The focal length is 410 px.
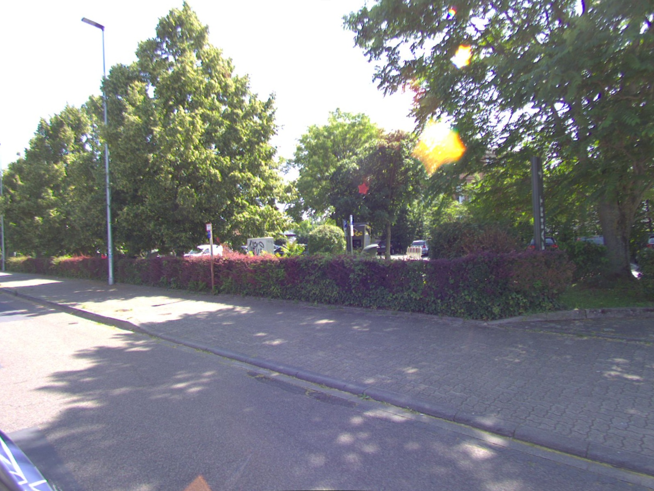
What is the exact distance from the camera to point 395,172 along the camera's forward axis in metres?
25.1

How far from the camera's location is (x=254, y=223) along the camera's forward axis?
15415mm

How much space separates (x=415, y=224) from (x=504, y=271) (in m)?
38.0

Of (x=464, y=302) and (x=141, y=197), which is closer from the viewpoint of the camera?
(x=464, y=302)

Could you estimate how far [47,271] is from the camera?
23671mm

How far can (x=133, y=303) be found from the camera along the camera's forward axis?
446 inches

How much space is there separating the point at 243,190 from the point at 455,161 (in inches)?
345

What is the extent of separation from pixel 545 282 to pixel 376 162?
1807cm

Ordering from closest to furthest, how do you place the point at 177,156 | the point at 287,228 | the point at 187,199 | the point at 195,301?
the point at 195,301 < the point at 177,156 < the point at 187,199 < the point at 287,228

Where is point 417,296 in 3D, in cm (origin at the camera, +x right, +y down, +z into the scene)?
(169, 92, 763)

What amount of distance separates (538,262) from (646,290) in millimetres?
4060

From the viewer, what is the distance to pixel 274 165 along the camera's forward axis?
20606 mm

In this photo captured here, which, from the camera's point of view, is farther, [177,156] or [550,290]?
[177,156]

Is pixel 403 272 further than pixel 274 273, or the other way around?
pixel 274 273

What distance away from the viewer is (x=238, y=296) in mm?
11143

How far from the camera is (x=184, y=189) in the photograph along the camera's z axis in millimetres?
14447

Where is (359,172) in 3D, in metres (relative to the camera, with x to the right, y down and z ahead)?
(1.86, -4.12, 23.78)

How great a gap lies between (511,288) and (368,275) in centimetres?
272

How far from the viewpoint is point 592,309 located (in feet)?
22.7

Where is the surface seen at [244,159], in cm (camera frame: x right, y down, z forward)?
(-348, -351, 1713)

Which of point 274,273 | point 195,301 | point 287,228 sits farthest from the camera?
point 287,228

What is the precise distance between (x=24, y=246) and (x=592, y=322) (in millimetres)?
39938

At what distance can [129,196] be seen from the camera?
16255mm
